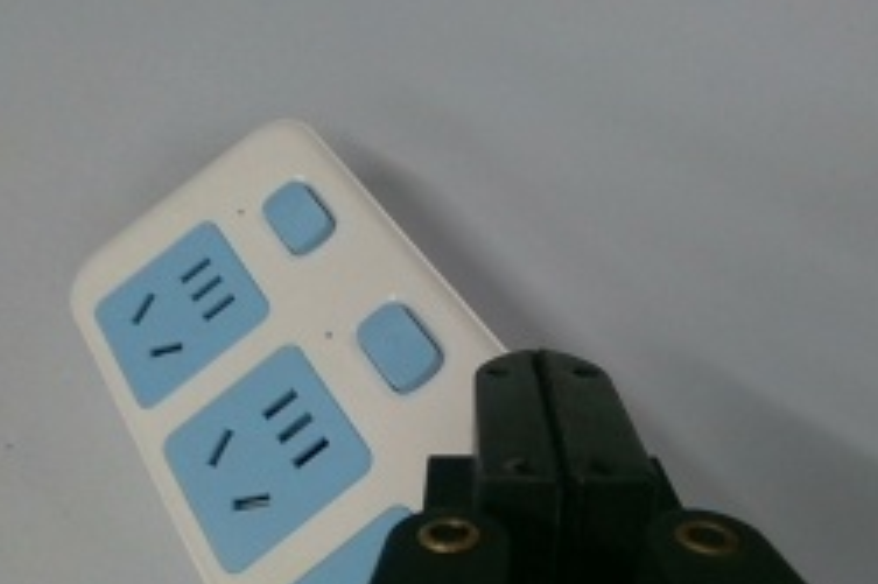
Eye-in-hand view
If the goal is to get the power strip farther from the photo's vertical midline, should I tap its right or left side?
right
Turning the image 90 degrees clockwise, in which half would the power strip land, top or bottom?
top
